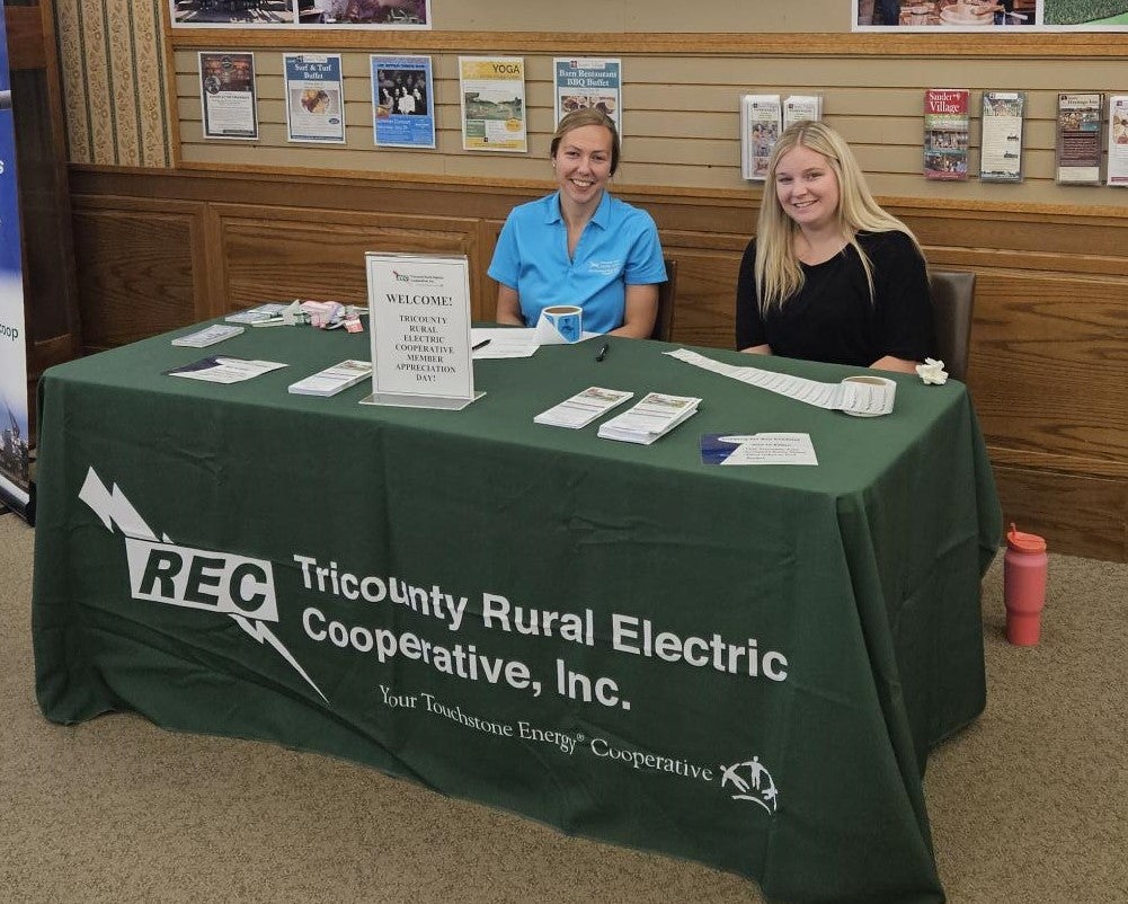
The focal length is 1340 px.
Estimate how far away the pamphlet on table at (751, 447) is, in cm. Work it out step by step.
Endpoints: (699, 449), (814, 449)
Real size ≈ 19.8 cm
Size in pixels = 814 − 699 = 115 px
Distance from the camera = focal length × real size ÷ size in pixels = 1340 × 19.8 ÷ 115 = 230.7 cm
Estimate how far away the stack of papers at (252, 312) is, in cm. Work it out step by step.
Endpoints: (226, 321), (288, 304)
Real size ≈ 16.2 cm
Size in pixels = √((288 − 226)² + (321 − 304)²) = 64 px
Distance from the camera = focal length × real size ÷ size in pixels = 1340 × 16.2 ÷ 64 = 339.2 cm
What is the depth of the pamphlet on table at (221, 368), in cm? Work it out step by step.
Endpoints: (168, 375), (288, 365)
Real size ≈ 25.8 cm
Size in pixels = √((288 − 168)² + (375 − 365)²) = 120 px
Distance from the camera = focal length × real size ÷ size in pixels = 1340 × 25.8 ÷ 120 = 288.1 cm
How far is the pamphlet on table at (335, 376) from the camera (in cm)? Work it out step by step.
Endpoints: (296, 394), (369, 362)
Real size ≈ 16.5 cm
Size in pixels = √((369 − 296)² + (394 − 362)²) = 80 px
Distance from the camera = focal length × real size ÷ size in pixels = 1340 × 16.5 ÷ 80 = 276.4 cm
